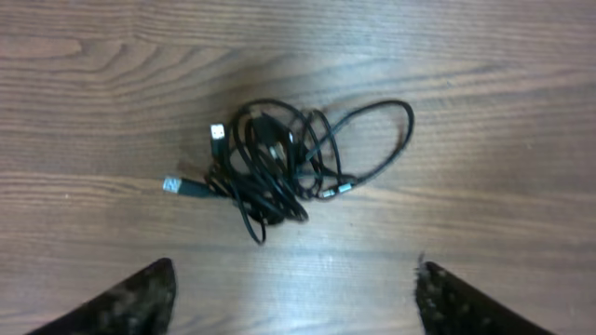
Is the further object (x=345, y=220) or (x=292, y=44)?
(x=345, y=220)

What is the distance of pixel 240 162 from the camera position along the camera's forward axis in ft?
0.95

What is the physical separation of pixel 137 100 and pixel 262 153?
123 mm

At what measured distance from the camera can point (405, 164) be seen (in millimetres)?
293

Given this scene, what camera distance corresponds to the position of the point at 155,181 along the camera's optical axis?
0.968 feet

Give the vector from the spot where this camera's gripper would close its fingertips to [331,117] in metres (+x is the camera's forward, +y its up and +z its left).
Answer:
(0.185, 0.080, -0.031)

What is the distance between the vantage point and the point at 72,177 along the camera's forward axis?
293 mm

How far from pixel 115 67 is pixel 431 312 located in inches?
11.75

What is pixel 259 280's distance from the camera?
12.93 inches

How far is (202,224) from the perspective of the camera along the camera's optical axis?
1.013ft

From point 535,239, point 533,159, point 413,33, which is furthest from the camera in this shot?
point 535,239

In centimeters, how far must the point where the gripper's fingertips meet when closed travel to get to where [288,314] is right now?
27.9

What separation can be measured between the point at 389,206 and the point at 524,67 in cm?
17.4

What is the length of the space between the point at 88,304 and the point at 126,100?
25.6 centimetres

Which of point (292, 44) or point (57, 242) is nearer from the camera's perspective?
point (292, 44)

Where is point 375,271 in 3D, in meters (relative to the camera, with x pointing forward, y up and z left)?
(0.327, -0.112, -0.083)

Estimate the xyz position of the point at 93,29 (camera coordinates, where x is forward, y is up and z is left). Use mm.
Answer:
(256, 119, 176)

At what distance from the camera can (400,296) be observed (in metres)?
0.34

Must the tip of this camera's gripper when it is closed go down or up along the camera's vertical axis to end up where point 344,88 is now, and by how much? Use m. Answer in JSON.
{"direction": "up", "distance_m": 0.105}

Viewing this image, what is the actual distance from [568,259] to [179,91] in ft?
1.44

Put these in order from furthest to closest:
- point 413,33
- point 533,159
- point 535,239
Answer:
1. point 535,239
2. point 533,159
3. point 413,33

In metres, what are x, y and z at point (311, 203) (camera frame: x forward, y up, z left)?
(0.304, -0.035, -0.012)

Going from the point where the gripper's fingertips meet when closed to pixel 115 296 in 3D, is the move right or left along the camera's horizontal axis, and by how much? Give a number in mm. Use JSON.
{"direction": "left", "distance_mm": 40}

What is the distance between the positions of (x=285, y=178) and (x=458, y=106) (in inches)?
6.83

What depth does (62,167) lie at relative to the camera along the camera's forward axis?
290mm

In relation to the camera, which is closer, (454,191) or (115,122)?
(115,122)

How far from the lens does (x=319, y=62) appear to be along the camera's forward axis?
0.27 meters
